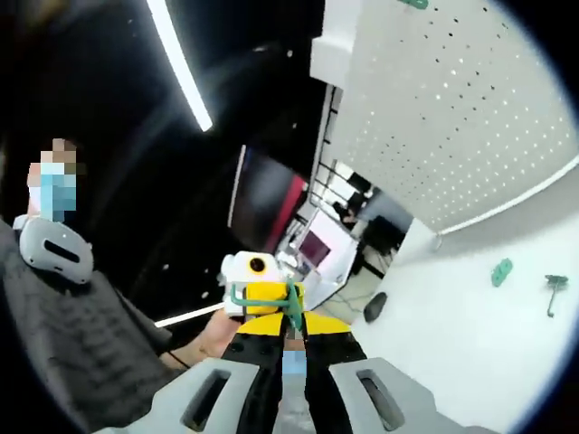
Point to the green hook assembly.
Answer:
(294, 306)

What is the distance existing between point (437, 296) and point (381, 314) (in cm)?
19.8

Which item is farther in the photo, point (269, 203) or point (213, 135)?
point (213, 135)

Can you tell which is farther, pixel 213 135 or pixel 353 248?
pixel 213 135

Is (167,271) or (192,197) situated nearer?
(192,197)

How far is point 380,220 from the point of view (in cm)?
250.4

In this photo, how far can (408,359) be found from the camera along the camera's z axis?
0.226m

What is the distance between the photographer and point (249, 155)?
0.789 m

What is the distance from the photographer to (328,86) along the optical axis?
2.984m

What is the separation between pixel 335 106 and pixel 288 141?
4.230ft

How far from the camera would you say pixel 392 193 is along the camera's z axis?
16.74 inches

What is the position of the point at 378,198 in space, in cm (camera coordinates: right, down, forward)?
(112.5, -33.1, 232.5)

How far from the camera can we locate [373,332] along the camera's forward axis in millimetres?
409

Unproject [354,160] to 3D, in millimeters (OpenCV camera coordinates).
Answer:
(147, -151, 426)

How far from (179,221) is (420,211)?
3.080 m

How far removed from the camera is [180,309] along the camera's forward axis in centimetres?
379.0

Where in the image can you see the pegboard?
(452,108)

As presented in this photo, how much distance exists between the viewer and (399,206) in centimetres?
216.6

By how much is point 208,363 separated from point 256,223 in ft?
3.089
